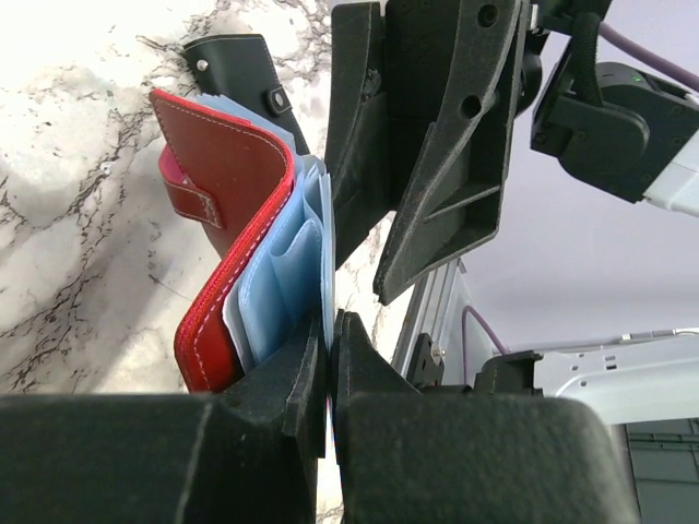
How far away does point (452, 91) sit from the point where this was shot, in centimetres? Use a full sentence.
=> Point (452, 91) lies at roughly 15.9 centimetres from the camera.
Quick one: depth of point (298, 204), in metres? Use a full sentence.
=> The distance between the lens and point (298, 204) is 0.122 metres.
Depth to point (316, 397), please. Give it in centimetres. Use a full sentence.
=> From the viewpoint of this photo, point (316, 397) is 9.3 centimetres away.
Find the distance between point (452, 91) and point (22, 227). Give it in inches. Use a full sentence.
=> The actual distance between point (452, 91) and point (22, 227) is close to 7.8 inches.
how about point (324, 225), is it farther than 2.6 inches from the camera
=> Yes
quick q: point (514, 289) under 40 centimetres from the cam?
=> No
